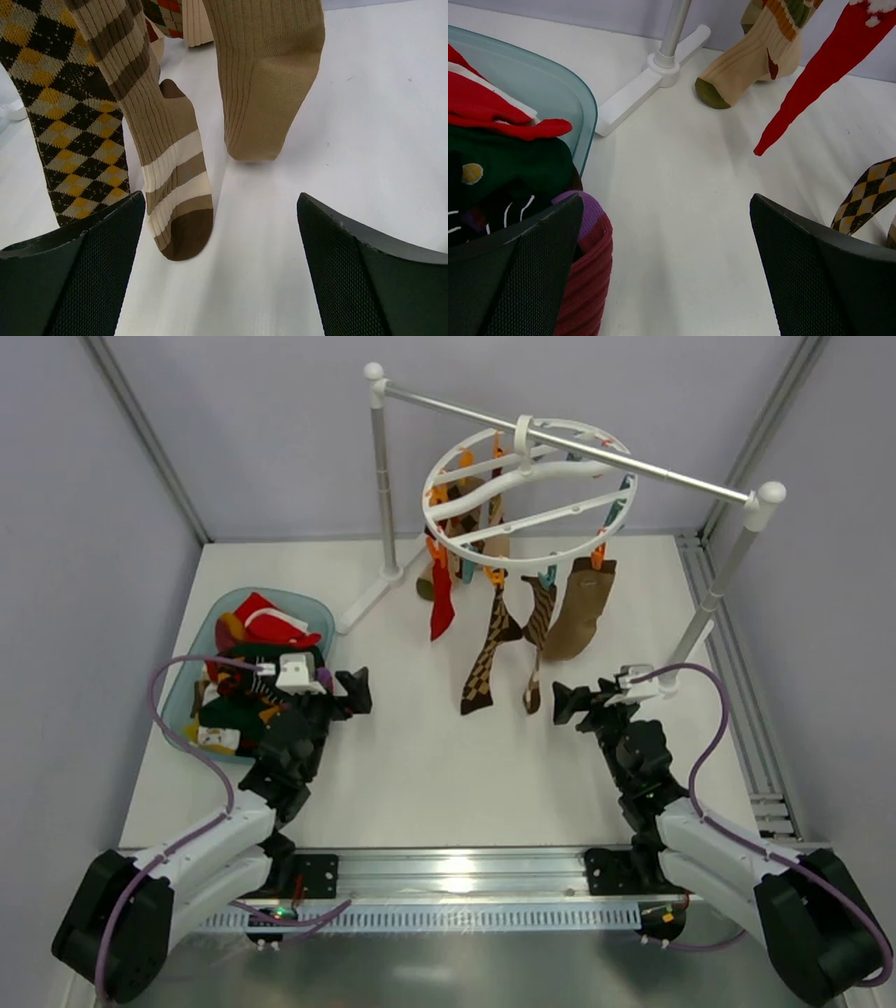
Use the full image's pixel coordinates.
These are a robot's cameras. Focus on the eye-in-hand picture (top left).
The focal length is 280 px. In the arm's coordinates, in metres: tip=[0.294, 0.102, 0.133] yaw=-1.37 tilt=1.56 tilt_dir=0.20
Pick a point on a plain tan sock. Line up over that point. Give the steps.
Plain tan sock: at (269, 84)
Where the gripper would land: (252, 272)
Offset right in the image ≈ 0.036 m
Offset up in the image ≈ 0.089 m
Image right, in the arm's axes = (cos(yaw), sin(yaw)) = (cos(-1.37), sin(-1.37)) = (0.199, -0.980)
Image up, in the arm's axes = (-sin(yaw), cos(yaw)) = (0.980, 0.199)
Move = offset right × image right + offset up × image up = 0.036 × (0.199, -0.980) + 0.089 × (0.980, 0.199) = (0.094, -0.018) m
New position = tip + move = (0.294, 0.102) + (0.094, -0.018) = (0.388, 0.084) m
Distance to move = √(0.094² + (-0.018)²) = 0.096 m
Already lined up (within 0.02 m)? 0.096 ≥ 0.02, so no
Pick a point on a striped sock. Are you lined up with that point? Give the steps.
Striped sock: at (171, 175)
Where the gripper would land: (252, 272)
Offset right in the image ≈ -0.054 m
Offset up in the image ≈ 0.060 m
Image right, in the arm's axes = (cos(yaw), sin(yaw)) = (cos(-1.37), sin(-1.37)) = (0.199, -0.980)
Image up, in the arm's axes = (-sin(yaw), cos(yaw)) = (0.980, 0.199)
Move = offset right × image right + offset up × image up = -0.054 × (0.199, -0.980) + 0.060 × (0.980, 0.199) = (0.048, 0.065) m
New position = tip + move = (0.294, 0.102) + (0.048, 0.065) = (0.342, 0.167) m
Distance to move = √(0.048² + 0.065²) = 0.081 m
Lined up (within 0.02 m)? 0.081 ≥ 0.02, so no
